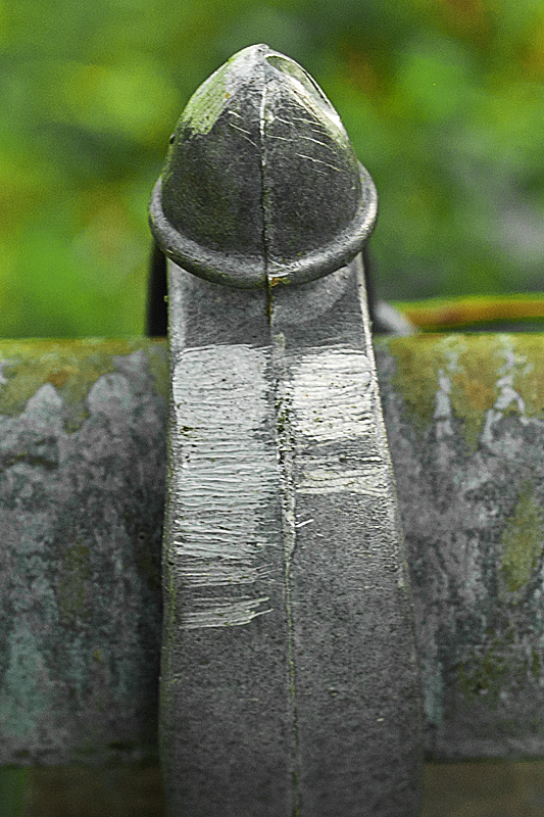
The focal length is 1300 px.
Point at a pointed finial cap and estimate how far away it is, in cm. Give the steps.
Position in the image: (261, 178)
Opposite edges: (253, 47), (267, 284)
Span in the image = √((267 - 253)² + (284 - 47)²) = 237 px
True span ≈ 2.2 cm
Distance = focal length · true span / span in the image = 1300 · 2.2 / 237 = 12.1 cm
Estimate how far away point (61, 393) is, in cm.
13.7
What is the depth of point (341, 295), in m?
0.127
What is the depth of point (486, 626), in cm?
13.4
